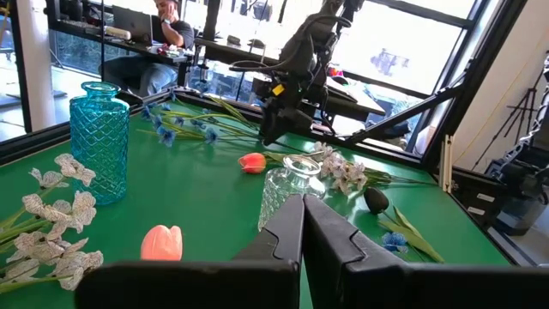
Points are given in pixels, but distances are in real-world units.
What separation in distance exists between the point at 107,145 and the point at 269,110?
1.188ft

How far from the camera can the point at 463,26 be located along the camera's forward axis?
2707 millimetres

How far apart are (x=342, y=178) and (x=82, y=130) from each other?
41.5 cm

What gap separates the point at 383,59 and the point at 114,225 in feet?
10.14

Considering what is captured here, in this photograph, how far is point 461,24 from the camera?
106.12 inches

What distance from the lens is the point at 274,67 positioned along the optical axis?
53.0 cm

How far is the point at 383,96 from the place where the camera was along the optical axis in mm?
3005

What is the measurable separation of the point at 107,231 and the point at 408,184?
2.061ft

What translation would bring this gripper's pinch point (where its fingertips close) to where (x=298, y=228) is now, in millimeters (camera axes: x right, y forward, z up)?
(-4, -35, 0)

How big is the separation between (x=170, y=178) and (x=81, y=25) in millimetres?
2318

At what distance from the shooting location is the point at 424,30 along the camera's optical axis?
2.76 metres

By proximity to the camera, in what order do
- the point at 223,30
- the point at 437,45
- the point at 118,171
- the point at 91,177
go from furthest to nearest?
the point at 437,45 > the point at 223,30 > the point at 118,171 > the point at 91,177

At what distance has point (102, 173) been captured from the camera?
313mm

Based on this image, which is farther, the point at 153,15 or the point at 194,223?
the point at 153,15

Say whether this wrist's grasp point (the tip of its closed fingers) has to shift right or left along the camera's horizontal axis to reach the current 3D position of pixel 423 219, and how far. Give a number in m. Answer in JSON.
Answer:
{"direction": "right", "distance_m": 0.274}

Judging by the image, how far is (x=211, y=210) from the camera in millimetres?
377

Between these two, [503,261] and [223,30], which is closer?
[503,261]

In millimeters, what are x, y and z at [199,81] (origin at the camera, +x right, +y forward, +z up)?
(-670, 2394, 646)

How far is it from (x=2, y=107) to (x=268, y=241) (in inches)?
128.70

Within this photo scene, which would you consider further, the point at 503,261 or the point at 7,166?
the point at 503,261

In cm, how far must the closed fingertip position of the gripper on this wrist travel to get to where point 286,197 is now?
22.4

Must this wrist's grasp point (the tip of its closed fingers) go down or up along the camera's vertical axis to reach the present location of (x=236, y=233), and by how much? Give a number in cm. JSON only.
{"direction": "down", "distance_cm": 7.7}

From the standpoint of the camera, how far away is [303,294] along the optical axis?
0.938ft

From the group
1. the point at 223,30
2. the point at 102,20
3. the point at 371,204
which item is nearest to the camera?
the point at 371,204

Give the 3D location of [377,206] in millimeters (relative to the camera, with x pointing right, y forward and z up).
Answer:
(169, 469, -84)

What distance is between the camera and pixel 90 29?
203.7 centimetres

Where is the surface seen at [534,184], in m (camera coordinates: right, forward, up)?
(0.745, 0.795, -0.079)
